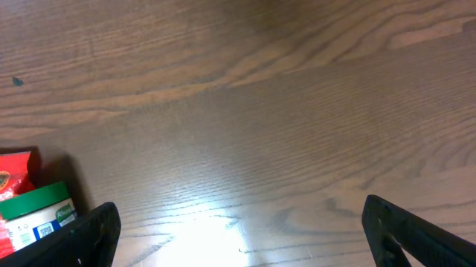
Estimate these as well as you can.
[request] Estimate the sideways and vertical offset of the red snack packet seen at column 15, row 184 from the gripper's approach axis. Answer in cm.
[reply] 28.2 cm left; 11.6 cm down.
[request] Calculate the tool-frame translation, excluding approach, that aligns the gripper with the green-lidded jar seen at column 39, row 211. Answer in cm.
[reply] 22.7 cm left; 12.6 cm down.
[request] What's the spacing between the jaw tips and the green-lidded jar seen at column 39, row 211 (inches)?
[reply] About 11.6 in.
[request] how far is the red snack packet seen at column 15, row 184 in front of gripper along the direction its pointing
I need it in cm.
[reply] About 17.6 cm.
